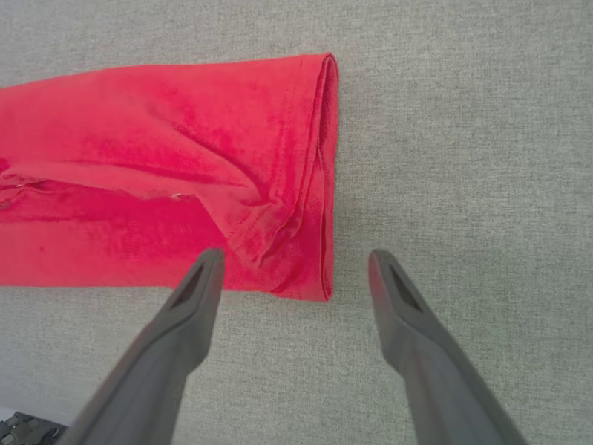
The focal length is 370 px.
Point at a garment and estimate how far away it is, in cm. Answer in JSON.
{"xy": [104, 171], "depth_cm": 19.3}
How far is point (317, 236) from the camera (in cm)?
17.2
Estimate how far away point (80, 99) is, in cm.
20.1
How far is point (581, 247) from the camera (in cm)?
15.6
